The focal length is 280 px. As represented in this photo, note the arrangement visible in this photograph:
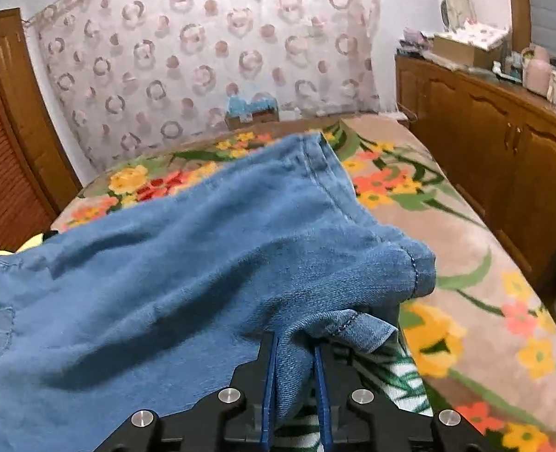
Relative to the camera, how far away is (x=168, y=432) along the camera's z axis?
0.188 ft

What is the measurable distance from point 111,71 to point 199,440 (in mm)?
2016

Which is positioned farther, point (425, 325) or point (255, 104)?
point (255, 104)

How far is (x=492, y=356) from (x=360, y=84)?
66.14 inches

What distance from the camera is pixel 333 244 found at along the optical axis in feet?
0.49

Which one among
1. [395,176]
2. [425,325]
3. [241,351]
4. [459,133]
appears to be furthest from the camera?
[459,133]

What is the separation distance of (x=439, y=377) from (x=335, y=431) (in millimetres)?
354

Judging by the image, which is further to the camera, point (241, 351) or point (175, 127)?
point (175, 127)

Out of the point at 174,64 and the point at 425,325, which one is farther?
the point at 174,64

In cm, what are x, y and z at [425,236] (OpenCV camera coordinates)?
(29.2, 1.4, 52.4)

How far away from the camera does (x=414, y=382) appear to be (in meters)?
0.11

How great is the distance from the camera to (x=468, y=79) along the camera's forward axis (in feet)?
3.08

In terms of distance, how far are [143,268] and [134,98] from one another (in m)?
1.82

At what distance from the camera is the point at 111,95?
151.0 cm

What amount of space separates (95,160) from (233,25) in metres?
1.30

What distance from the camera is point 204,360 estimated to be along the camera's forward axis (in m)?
0.13

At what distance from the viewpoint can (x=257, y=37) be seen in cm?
143.0

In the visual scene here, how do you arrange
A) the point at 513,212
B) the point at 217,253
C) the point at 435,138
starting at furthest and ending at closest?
the point at 435,138
the point at 513,212
the point at 217,253

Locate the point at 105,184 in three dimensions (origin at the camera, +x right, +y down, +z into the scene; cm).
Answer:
(-71.2, -19.7, 104.5)

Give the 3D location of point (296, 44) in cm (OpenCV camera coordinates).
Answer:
(8.8, -108.2, 146.2)

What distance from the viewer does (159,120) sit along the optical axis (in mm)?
1673

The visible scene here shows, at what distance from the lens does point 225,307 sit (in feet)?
0.49

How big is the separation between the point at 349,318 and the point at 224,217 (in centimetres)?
12.8
